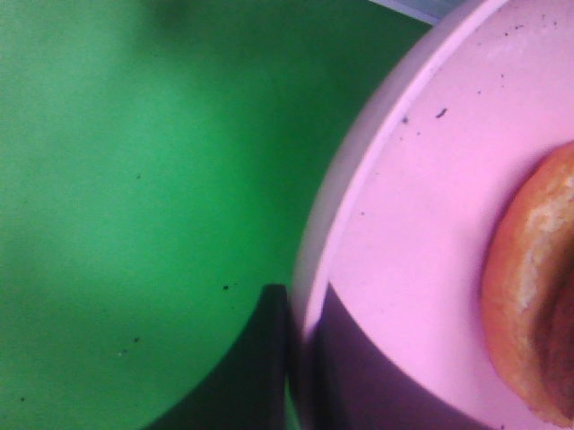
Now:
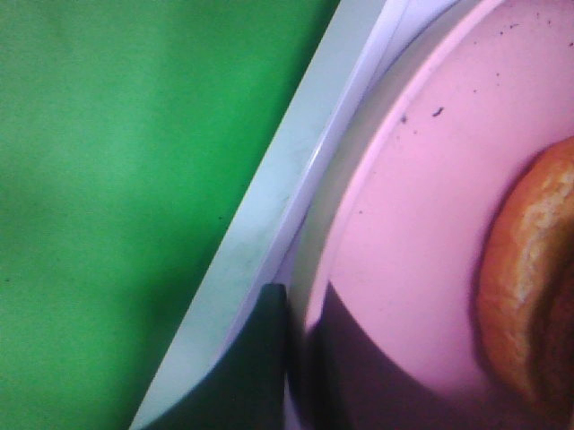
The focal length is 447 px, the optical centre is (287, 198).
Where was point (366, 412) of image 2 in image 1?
on the gripper
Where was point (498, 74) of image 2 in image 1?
moved
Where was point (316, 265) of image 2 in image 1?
moved
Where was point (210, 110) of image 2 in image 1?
hidden
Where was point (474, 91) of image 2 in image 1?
moved
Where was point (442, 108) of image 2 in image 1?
moved
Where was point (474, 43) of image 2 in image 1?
moved
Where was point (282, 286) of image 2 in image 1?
on the gripper
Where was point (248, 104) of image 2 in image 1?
hidden
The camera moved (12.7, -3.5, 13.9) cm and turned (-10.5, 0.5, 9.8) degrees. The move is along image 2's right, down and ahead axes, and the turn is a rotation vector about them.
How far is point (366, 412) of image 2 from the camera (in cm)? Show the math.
Match in image 1: it moves with the camera, so can't triangulate
Depth by eye ≈ 6.4 cm
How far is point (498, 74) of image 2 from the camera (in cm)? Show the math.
Match in image 1: it moved, so can't triangulate
Depth by eye ≈ 12.3 cm
